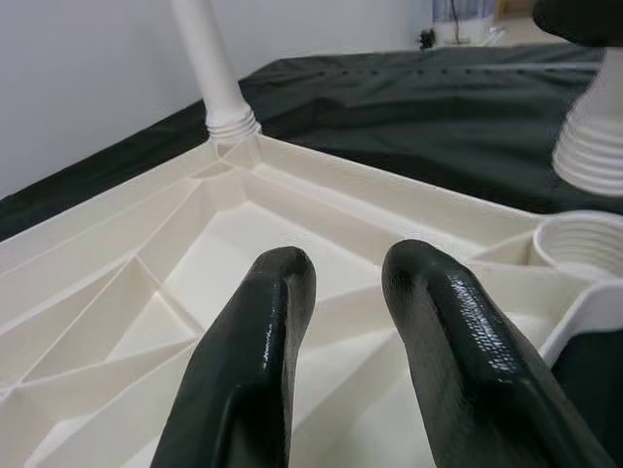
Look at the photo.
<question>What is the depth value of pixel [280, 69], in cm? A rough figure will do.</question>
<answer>The depth is 77 cm.</answer>
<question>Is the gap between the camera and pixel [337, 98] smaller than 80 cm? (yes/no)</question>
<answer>Yes.</answer>
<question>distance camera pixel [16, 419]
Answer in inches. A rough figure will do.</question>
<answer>About 8 in.</answer>
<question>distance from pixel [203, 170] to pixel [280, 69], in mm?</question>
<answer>Roughly 472 mm in a straight line.</answer>
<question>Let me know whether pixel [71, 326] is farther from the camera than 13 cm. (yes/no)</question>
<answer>Yes.</answer>
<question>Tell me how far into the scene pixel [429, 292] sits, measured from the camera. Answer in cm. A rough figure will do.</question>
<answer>Looks like 7 cm.</answer>
